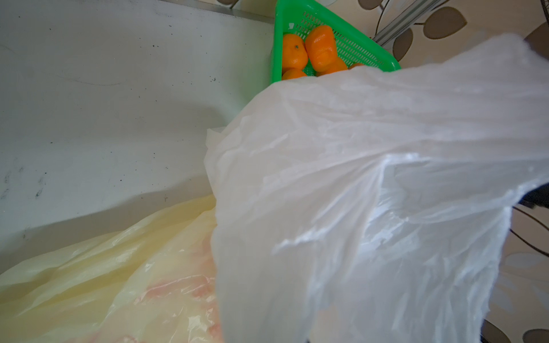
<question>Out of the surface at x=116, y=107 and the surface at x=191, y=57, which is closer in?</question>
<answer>surface at x=116, y=107</answer>
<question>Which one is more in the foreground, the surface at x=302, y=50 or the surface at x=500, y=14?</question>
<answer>surface at x=302, y=50</answer>
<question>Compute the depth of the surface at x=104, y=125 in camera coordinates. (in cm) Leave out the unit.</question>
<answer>26</answer>
